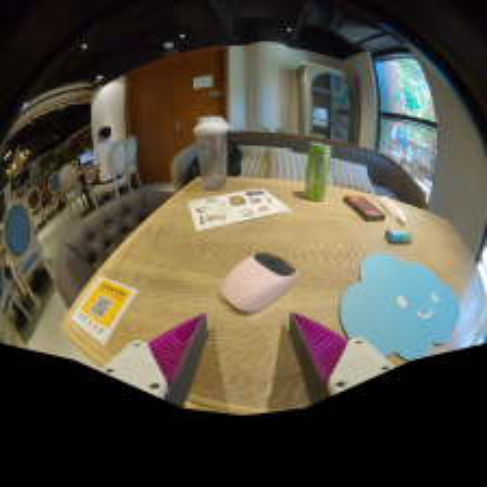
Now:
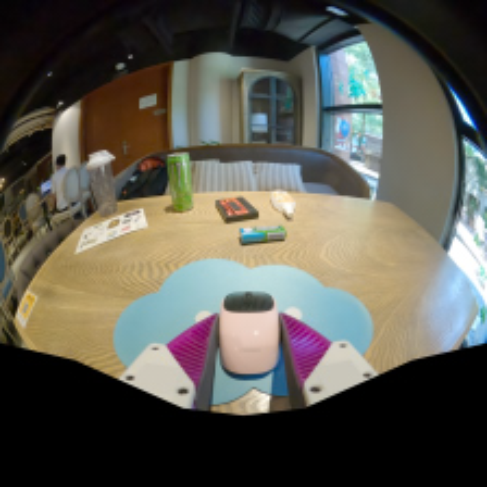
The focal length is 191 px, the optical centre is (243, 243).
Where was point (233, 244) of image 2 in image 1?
[384, 242]
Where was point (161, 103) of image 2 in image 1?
[218, 85]
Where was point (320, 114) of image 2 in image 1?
[378, 118]
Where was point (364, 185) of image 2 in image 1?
[422, 197]
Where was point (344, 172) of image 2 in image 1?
[405, 181]
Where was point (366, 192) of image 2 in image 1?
[423, 203]
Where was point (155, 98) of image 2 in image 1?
[211, 80]
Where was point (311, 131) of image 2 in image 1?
[369, 133]
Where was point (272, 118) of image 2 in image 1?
[332, 114]
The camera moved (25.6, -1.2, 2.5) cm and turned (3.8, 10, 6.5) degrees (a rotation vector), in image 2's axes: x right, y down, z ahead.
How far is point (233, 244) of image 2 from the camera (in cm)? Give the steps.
In image 1: (384, 242)
Lens distortion: too large to triangulate
Estimated depth ≈ 34.3 cm
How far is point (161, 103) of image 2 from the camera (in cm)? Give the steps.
In image 1: (218, 85)
Lens distortion: too large to triangulate
Estimated depth ≈ 223.6 cm
